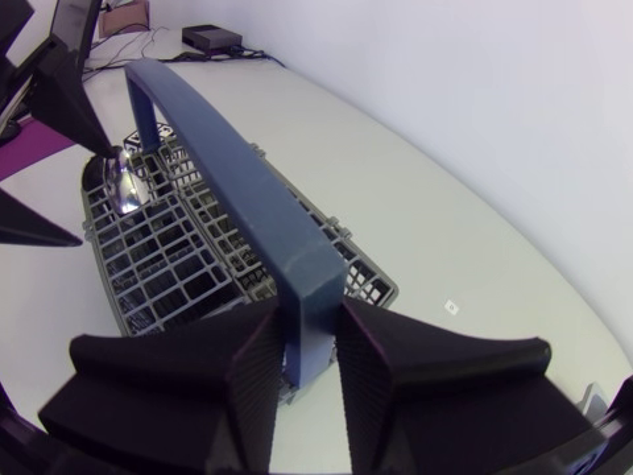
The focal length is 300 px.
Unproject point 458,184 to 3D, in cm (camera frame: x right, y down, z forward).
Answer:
(26.8, -9.8, 51.6)

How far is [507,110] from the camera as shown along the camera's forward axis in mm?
408

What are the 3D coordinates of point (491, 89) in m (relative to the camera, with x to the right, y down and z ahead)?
(0.306, -0.254, 0.412)

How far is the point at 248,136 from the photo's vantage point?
479 millimetres

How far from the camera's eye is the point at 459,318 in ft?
1.074

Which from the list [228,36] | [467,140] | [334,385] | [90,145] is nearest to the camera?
[90,145]

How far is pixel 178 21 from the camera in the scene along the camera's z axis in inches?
43.64

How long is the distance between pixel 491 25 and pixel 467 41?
58mm

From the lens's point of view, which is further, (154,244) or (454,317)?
(454,317)

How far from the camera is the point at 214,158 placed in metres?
0.081

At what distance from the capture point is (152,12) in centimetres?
129.3

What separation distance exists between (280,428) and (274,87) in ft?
2.162

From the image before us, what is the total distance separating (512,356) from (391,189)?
438 millimetres

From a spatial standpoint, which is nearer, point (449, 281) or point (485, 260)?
point (449, 281)

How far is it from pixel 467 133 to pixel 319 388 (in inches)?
19.40

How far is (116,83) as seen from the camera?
55.4 cm

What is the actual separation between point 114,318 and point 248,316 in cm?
25.8

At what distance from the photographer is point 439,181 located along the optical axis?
50.7 centimetres

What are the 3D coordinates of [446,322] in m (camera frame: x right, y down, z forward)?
(0.153, 0.102, 0.321)

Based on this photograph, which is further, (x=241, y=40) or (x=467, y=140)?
(x=241, y=40)

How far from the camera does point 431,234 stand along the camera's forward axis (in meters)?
0.413

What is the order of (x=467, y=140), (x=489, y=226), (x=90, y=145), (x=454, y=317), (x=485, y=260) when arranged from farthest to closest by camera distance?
(x=467, y=140) > (x=489, y=226) > (x=485, y=260) > (x=454, y=317) > (x=90, y=145)

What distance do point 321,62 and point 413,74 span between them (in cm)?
26.2
